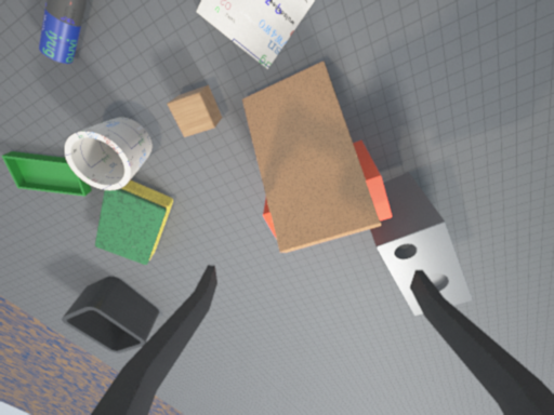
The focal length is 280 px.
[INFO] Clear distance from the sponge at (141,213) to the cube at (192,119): 0.09 metres
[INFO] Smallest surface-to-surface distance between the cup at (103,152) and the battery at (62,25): 0.05 metres
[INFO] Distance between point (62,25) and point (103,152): 0.10 metres
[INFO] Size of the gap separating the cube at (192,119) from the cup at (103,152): 0.04 metres
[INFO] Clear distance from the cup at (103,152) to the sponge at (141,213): 0.02 metres
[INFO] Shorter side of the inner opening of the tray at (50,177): 0.03 metres
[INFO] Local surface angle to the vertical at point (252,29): 80°
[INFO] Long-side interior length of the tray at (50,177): 0.07 metres
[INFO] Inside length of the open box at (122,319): 0.09 metres
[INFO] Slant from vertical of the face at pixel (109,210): 90°
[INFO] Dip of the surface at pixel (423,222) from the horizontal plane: 90°
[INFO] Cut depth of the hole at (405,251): 0.01 metres
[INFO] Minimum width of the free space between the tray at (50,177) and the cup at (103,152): 0.04 metres
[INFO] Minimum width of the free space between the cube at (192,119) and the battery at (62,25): 0.08 metres
